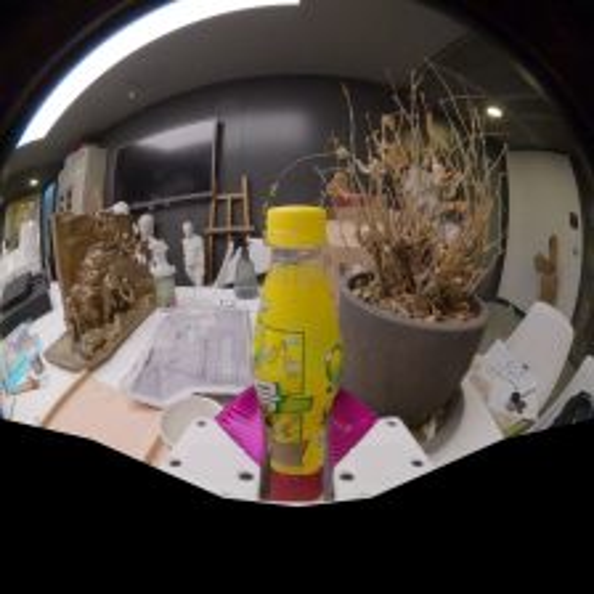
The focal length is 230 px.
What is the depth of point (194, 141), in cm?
185.3
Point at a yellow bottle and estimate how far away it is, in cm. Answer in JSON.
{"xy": [298, 343], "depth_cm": 10.6}
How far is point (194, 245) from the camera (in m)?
2.051
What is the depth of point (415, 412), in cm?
25.0
